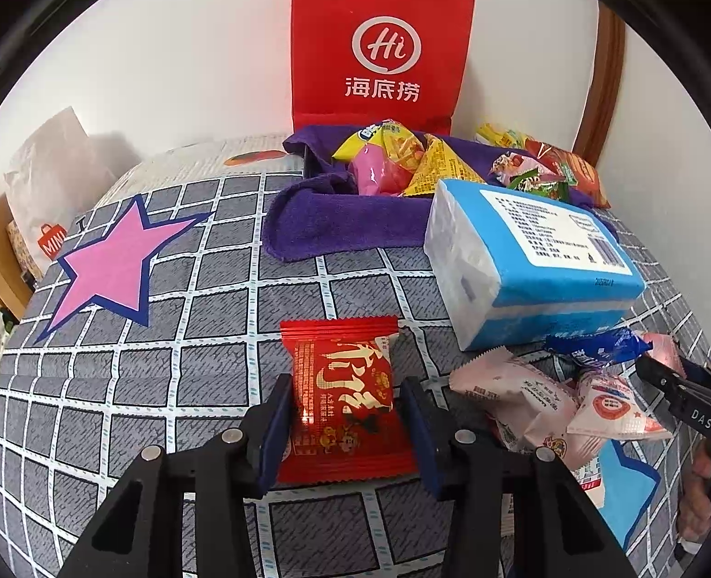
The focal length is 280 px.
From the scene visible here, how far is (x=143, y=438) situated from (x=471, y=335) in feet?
0.547

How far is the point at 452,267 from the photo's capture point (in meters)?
0.147

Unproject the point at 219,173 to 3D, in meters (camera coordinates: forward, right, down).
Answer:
(0.276, -0.153, -0.135)

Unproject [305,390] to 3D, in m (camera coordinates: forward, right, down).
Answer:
(0.101, -0.019, 0.039)

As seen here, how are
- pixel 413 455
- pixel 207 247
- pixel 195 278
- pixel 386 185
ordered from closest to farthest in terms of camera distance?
pixel 413 455, pixel 195 278, pixel 207 247, pixel 386 185

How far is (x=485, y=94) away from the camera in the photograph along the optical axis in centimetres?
40.1

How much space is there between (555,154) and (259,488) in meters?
0.513

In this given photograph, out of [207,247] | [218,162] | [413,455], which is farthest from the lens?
[218,162]

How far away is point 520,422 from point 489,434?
0.029 metres

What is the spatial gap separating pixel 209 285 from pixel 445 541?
18.2 centimetres

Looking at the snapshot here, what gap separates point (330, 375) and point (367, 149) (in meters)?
0.176

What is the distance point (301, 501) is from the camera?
3.28 inches

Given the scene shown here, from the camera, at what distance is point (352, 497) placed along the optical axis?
86 millimetres

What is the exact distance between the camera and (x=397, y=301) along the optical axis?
0.158 metres

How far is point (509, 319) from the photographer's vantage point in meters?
0.119

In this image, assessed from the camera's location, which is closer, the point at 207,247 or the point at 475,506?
the point at 475,506

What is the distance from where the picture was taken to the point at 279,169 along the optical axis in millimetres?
283

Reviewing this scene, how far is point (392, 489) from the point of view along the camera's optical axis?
0.291 ft

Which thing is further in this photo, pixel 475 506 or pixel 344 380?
pixel 344 380

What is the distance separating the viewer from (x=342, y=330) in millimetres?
122

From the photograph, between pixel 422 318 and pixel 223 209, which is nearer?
pixel 422 318

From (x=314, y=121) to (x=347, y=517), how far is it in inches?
15.21

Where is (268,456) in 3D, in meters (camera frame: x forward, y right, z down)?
(0.067, -0.025, 0.047)
